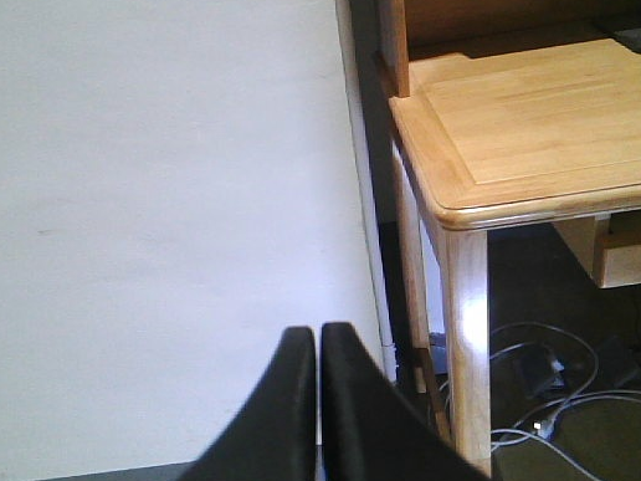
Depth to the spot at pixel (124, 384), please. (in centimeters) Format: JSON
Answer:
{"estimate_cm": 104.3}
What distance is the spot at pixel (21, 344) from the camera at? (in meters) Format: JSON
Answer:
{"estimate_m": 0.991}
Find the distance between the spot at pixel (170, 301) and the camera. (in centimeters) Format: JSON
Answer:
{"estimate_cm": 95.3}
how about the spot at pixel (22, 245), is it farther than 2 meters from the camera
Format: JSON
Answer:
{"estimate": false}
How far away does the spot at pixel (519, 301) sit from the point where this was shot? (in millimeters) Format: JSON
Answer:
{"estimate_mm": 1555}
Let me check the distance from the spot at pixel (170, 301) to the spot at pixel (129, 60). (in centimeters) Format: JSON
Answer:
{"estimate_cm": 37.5}
